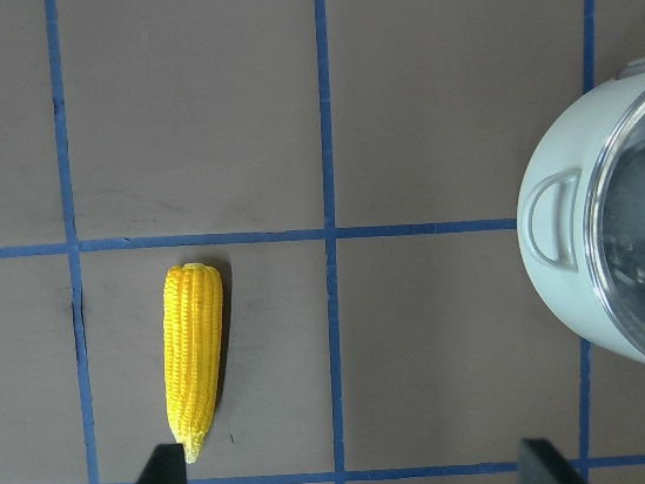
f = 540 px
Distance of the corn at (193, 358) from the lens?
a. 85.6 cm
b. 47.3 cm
b
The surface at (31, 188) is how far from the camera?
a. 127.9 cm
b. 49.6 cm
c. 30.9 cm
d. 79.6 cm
b
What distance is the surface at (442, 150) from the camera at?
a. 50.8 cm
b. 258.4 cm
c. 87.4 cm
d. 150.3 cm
a
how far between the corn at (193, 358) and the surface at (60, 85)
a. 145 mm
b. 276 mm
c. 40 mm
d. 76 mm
b
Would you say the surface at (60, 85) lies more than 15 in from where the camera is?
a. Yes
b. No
a
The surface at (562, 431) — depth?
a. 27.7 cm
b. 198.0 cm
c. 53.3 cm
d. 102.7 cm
c
